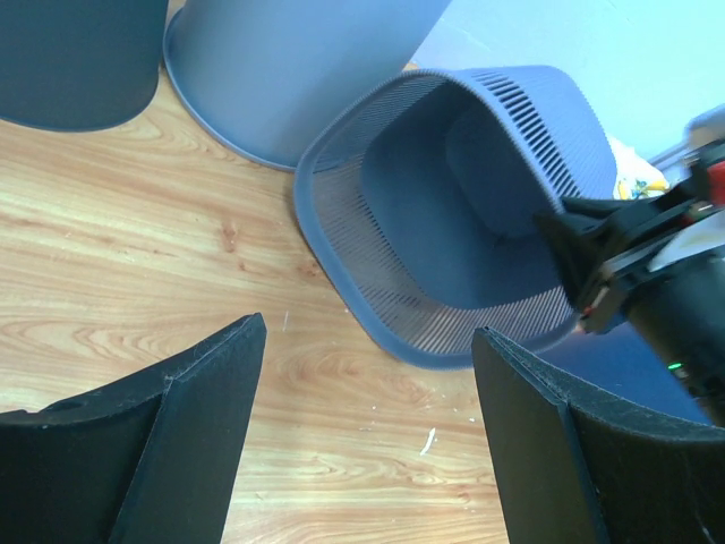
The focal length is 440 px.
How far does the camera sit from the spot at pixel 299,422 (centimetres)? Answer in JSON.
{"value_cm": 39.3}
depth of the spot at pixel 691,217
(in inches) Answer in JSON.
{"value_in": 8.1}
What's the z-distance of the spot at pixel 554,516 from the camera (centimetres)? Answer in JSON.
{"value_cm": 8.1}
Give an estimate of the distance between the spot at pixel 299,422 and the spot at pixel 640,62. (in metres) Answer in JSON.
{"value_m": 0.788}
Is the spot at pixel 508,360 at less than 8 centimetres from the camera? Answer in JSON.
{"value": false}
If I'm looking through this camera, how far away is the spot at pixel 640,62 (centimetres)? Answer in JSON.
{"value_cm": 73.3}
